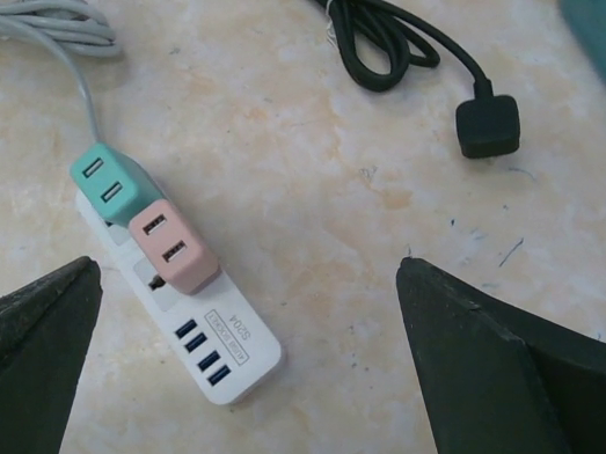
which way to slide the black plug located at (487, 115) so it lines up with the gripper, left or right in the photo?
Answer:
left
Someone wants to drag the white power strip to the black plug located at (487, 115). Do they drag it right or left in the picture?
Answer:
right
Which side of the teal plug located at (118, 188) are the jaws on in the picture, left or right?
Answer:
right
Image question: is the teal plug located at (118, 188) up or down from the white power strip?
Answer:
up
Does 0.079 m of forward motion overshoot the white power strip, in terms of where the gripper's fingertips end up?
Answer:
yes
